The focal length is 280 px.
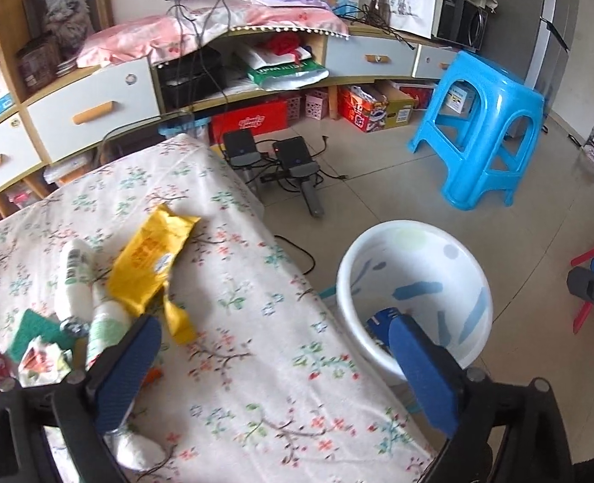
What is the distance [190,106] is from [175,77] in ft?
0.342

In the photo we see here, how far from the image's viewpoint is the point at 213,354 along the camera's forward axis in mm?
211

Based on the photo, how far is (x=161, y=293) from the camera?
23.4cm

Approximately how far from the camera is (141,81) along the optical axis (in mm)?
559

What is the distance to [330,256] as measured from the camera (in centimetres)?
67.5

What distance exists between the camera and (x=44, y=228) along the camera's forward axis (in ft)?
0.879

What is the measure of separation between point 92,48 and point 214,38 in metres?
0.351

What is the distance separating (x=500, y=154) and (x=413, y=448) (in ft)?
3.911

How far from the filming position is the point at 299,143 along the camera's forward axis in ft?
2.368

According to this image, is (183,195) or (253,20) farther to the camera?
(253,20)

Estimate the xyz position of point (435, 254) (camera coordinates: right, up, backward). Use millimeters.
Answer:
(185, -17, -339)

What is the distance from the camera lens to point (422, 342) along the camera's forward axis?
89 millimetres

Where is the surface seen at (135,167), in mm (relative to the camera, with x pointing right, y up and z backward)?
(-232, 108, -345)

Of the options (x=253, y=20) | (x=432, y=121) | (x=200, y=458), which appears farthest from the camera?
(x=432, y=121)

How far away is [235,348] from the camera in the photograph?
215 millimetres

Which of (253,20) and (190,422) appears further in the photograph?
(253,20)

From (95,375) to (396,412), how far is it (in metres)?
0.217

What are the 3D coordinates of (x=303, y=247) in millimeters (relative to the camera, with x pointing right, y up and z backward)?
(17, -15, -685)

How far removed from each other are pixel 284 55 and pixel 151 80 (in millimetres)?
453

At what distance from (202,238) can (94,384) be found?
0.759 ft

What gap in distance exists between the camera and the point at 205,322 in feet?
0.745

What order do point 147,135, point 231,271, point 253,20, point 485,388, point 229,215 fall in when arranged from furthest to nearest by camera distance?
1. point 147,135
2. point 253,20
3. point 229,215
4. point 231,271
5. point 485,388

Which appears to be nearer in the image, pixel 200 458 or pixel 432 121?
pixel 200 458
